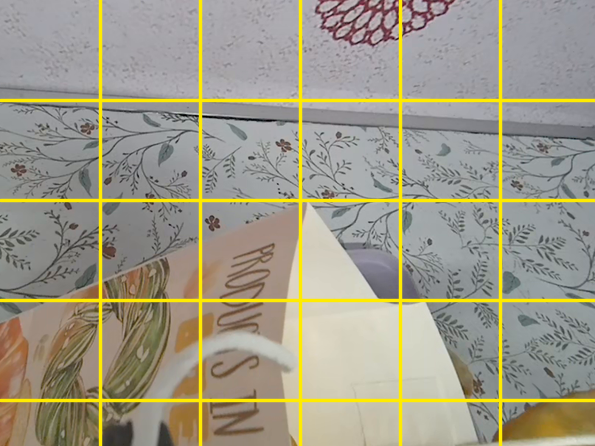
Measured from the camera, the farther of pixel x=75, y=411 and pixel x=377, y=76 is pixel x=377, y=76.
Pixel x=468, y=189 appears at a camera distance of 70.2 centimetres.
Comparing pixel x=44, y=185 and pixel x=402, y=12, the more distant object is pixel x=402, y=12.
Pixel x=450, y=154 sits 72.3 centimetres from the camera.
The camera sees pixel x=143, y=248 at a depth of 48.1 centimetres.
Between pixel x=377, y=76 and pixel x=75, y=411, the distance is 58.7 centimetres.
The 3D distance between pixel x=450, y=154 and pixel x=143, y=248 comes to 42.8 centimetres.
